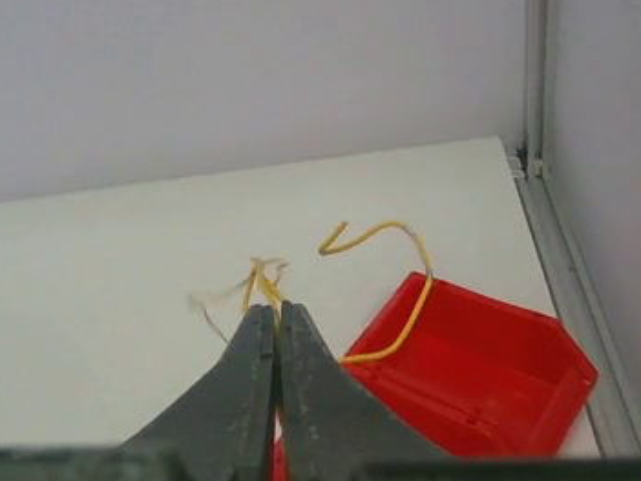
The camera sees pixel column 265, row 381 at a depth of 102 mm.
The depth gap between pixel column 554, row 352 and the farther pixel column 66, row 74 is 276 mm.
distance from pixel column 638, row 256 to pixel column 554, row 352 is roughly 108 mm
Between pixel column 462, row 388 and pixel column 68, row 88, the object deeper in the scene is pixel column 68, row 88.
The range from the camera to pixel column 121, row 39 is 870 mm.
From where the picture was taken, pixel column 638, row 256 is about 621 mm away.
From pixel column 68, row 88 to pixel column 121, row 39 it is 108 mm.
